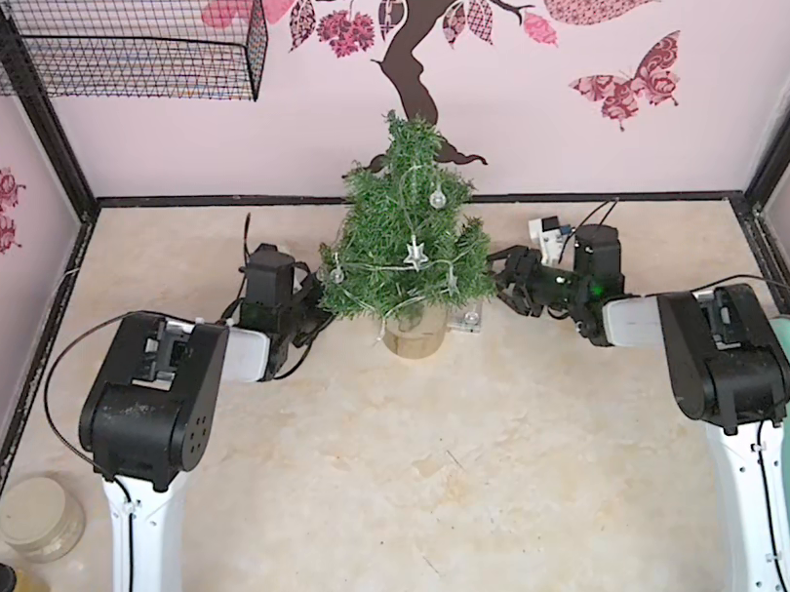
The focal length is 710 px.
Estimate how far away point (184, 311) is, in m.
1.095
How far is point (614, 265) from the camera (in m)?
0.937
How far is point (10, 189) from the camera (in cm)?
105.5
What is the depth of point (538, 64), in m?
1.093
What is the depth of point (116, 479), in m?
0.584
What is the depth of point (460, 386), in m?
1.007
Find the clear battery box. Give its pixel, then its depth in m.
(468, 326), 1.059 m
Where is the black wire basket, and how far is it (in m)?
(152, 38), 0.817 m
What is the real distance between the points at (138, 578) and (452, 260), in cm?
45.8
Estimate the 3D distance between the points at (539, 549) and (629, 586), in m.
0.110
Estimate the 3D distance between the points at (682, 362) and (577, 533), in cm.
31.4
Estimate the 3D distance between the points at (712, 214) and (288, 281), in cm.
77.0
